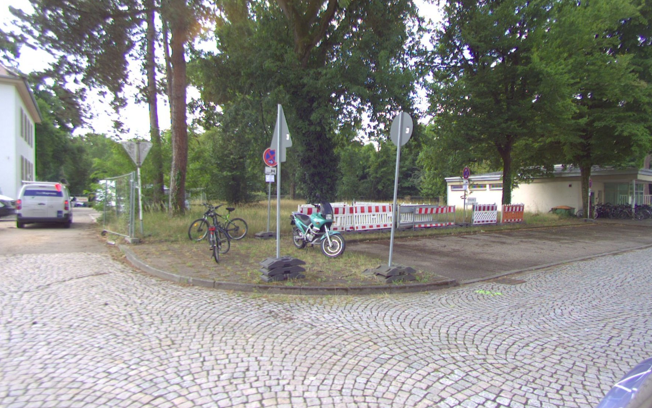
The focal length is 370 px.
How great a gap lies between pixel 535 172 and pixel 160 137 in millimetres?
30580

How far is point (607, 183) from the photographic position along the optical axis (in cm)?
3352

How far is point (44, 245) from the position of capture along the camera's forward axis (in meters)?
10.6

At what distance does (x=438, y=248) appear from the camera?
37.7ft

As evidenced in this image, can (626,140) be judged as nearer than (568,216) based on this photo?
Yes

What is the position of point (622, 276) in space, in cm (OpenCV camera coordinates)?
(625, 146, 765)

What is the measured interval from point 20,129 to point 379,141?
1909 inches

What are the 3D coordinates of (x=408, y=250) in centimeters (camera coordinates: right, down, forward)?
(245, 133, 1085)

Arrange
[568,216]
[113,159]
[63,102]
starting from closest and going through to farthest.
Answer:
[63,102], [113,159], [568,216]

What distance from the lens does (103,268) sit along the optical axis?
7854mm

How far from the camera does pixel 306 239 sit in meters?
9.60

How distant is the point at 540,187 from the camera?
33.4 meters

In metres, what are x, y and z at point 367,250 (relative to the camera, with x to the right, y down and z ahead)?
(1.23, 1.33, 10.87)

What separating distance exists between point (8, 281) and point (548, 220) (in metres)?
26.3

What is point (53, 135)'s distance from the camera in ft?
185

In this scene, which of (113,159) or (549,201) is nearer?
(113,159)

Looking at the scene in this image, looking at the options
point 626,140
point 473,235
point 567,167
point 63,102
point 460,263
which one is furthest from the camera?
point 567,167

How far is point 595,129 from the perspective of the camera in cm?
2405

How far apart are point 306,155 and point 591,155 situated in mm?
22001

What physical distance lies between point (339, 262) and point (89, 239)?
910 cm

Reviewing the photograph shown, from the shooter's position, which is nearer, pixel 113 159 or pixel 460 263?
pixel 460 263

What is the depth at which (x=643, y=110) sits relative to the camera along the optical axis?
82.1 ft

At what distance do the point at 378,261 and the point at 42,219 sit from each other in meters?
14.5
